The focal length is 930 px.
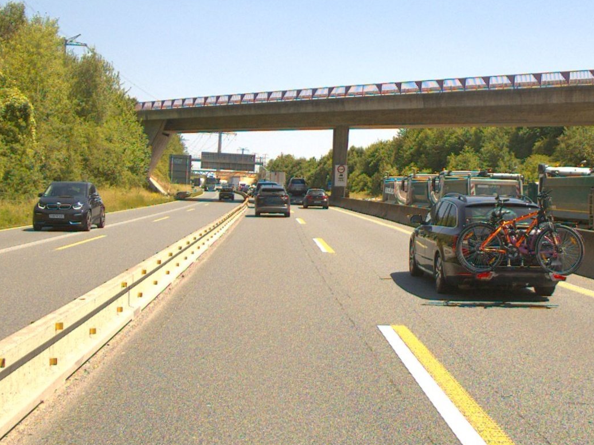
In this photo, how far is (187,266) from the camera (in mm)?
16784

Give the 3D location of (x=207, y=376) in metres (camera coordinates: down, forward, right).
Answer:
(1.19, 7.57, -0.72)

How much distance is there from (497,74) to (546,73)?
4.61 meters

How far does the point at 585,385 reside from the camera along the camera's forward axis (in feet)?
24.3

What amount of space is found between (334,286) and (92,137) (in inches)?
2037

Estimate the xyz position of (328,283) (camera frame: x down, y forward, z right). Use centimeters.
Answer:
(94, 1487, 51)

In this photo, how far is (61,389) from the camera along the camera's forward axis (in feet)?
22.8

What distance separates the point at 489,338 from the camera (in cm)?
959

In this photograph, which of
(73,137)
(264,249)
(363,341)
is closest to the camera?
(363,341)

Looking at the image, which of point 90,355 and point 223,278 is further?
point 223,278

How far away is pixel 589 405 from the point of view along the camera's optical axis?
6.63 m

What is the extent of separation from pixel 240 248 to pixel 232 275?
6.88 meters

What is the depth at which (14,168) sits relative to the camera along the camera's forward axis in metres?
41.6

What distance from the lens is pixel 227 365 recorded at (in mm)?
8134

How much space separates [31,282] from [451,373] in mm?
8755

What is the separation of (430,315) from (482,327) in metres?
0.98

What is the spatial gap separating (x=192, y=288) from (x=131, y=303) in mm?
3308

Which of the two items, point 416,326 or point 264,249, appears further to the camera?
point 264,249

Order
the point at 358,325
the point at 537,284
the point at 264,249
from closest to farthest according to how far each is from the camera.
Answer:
the point at 358,325 < the point at 537,284 < the point at 264,249

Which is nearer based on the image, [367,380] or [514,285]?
[367,380]

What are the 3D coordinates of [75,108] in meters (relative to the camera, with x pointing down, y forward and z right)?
(-6.97, 59.42, -14.22)

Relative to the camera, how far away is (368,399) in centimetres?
687

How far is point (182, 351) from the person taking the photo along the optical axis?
8733 millimetres
